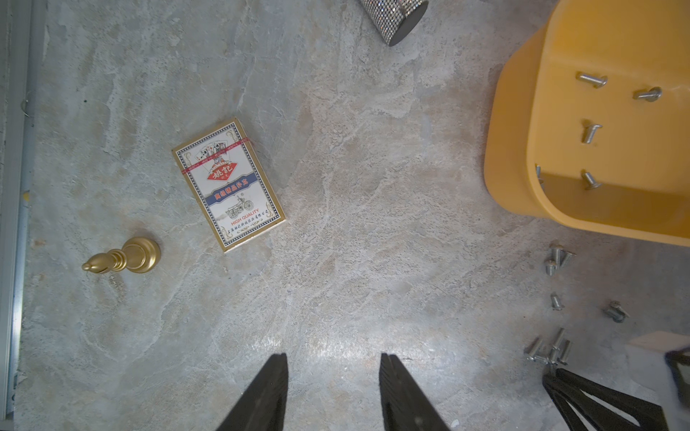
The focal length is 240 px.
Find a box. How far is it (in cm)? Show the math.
Location: (221, 169)
Opposite edges: (197, 201), (261, 168)
Apparent size = sqrt((261 - 197)**2 + (201 - 168)**2) = 72 px
Real size ~ 5.6 cm
Distance = focal length * real size / apparent size = 240 * 5.6 / 72 = 18.7 cm
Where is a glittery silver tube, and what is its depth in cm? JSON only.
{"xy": [396, 15], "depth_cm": 18.2}
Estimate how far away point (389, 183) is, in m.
0.221
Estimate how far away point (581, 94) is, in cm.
22.2
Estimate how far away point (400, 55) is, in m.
0.215
